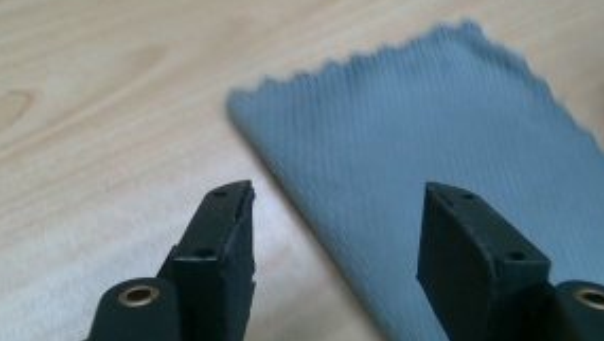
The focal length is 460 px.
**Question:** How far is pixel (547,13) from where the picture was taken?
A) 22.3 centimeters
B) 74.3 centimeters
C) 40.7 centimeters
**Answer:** A

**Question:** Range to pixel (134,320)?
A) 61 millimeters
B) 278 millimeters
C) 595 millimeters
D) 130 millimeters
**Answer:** A

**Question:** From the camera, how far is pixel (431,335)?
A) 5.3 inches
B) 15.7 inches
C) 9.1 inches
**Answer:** A

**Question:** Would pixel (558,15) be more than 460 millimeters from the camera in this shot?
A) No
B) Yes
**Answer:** A

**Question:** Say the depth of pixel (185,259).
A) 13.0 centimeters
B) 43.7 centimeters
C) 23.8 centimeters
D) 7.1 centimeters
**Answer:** D

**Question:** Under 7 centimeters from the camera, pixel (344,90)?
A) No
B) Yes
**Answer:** A

